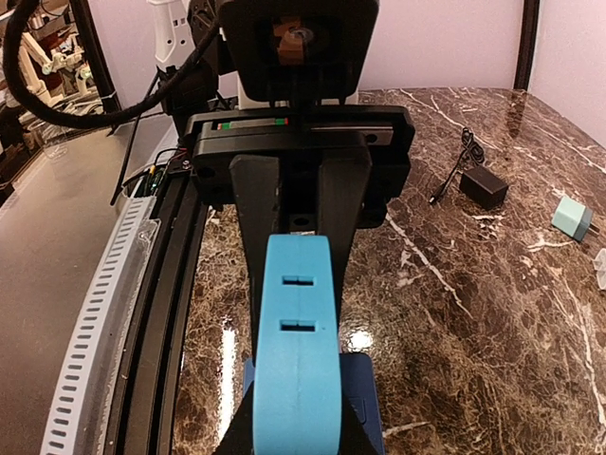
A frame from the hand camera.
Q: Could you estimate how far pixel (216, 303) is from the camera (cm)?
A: About 27.7 cm from the camera.
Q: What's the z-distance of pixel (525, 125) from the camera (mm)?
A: Pixel (525, 125) sits about 485 mm away.
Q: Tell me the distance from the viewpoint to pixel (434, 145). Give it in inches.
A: 17.5 in from the camera.
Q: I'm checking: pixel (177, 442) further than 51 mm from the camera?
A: Yes
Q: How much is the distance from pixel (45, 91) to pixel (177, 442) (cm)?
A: Around 138.0 cm.
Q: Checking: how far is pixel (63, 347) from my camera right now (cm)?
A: It's 24.3 cm away.
